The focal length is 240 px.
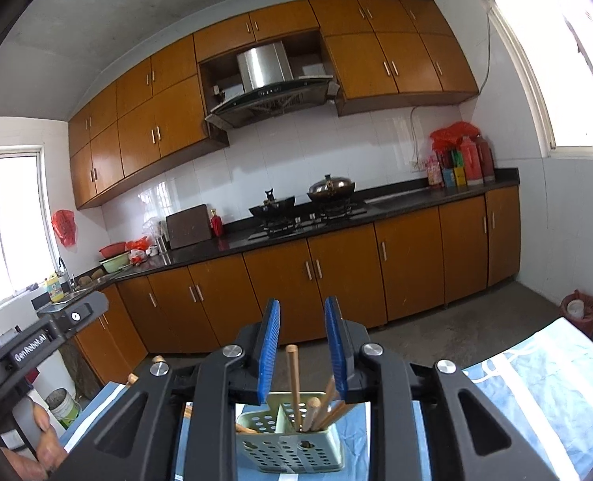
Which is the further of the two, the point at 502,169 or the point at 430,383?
the point at 502,169

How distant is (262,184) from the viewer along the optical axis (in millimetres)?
1851

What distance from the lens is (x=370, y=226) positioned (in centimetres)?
129.4

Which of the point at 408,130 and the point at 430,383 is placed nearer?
the point at 430,383

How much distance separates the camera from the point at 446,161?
1568 mm

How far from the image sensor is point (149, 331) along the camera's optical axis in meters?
1.580

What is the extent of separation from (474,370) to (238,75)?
2254 millimetres

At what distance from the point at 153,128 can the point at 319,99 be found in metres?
1.247

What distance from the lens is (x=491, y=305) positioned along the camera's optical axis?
1.224 metres

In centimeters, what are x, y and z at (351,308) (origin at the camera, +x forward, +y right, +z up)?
(141.7, 33.6, -41.1)

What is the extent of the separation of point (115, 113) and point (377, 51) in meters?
2.094

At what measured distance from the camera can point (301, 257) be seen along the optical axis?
1356 millimetres

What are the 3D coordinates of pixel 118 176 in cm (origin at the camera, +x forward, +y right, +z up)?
(153.3, -144.8, 52.4)

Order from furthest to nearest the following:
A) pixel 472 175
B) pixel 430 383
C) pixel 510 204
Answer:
pixel 472 175, pixel 510 204, pixel 430 383

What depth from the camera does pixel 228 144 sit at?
1783mm

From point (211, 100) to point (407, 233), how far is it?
163.3 centimetres

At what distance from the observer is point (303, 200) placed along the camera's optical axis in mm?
1852
